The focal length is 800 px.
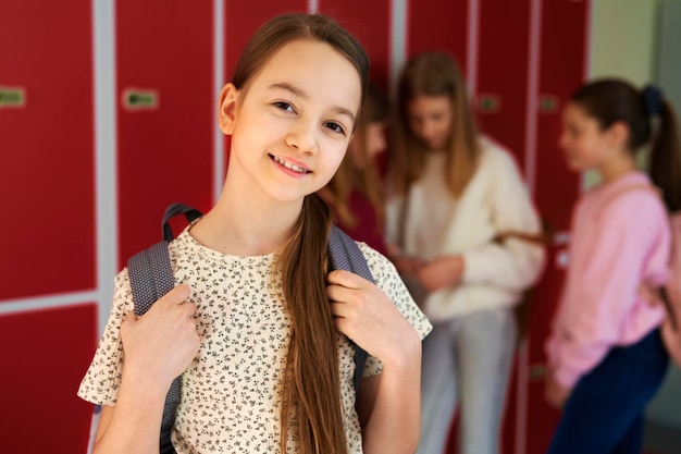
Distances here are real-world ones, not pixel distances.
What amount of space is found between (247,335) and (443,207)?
5.31 feet

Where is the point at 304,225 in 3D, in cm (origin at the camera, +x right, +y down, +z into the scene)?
(-6, 0, 124)

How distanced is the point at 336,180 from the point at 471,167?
0.53 metres

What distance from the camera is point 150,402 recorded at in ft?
3.50

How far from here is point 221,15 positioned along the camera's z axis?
7.38ft

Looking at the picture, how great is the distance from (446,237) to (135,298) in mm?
1690

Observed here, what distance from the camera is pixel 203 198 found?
227cm

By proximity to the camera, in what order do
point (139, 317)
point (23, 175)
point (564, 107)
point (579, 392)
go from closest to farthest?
point (139, 317), point (23, 175), point (579, 392), point (564, 107)

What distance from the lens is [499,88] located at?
3.13 meters

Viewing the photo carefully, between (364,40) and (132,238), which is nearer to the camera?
(132,238)

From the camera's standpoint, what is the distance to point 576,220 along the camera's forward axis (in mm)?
2791

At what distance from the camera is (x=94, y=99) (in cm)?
202

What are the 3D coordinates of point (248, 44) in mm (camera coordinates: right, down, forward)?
(-141, -280, 1223)

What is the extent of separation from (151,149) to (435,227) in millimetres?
1028

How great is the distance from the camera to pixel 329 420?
1.16 m

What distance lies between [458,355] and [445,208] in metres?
0.49

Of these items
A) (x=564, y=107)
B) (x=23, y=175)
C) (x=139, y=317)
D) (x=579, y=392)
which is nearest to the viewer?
(x=139, y=317)

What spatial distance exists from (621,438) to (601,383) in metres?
0.21

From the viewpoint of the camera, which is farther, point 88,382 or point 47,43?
point 47,43

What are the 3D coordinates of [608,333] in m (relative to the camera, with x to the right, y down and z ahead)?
(0.84, 0.33, 2.50)

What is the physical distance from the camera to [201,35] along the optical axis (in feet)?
7.25

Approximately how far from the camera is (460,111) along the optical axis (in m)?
2.67

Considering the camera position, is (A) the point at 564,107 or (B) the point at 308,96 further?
(A) the point at 564,107
